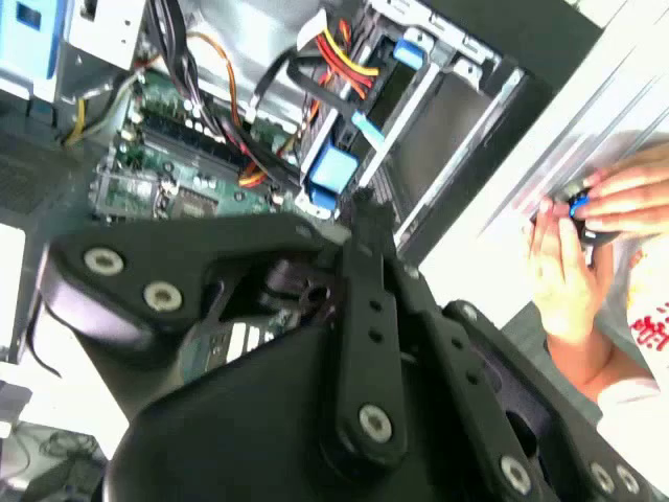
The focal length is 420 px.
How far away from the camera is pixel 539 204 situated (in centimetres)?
36.2

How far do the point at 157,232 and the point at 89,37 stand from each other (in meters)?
0.207

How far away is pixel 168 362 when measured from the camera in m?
0.072

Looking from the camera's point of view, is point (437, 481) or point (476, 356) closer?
point (437, 481)

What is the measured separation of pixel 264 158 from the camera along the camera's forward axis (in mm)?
314

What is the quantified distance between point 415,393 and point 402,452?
22 mm

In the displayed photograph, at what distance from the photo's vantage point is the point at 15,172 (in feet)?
1.000

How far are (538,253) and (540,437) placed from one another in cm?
33.7

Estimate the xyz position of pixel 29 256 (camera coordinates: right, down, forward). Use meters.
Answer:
(-0.237, 0.006, 0.321)

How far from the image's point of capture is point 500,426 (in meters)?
0.074

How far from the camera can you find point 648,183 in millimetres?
335

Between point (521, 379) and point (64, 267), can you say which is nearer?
point (64, 267)

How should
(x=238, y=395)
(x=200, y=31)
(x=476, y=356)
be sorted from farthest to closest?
(x=200, y=31), (x=476, y=356), (x=238, y=395)

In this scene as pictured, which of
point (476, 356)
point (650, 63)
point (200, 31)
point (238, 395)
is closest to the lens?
point (238, 395)

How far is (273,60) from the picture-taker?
281 millimetres

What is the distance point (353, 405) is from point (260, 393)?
1.5 centimetres

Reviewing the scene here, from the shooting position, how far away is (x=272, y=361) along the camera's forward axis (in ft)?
0.243

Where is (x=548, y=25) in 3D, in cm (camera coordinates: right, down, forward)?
(6.3, -6.5, 11.9)

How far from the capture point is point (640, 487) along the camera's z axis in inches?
3.17

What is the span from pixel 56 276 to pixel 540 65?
0.138 m

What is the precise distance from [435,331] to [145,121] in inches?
10.94

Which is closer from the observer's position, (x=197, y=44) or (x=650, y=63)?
(x=197, y=44)

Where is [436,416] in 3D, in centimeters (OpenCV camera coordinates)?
(2.0, 3.2, 7.9)
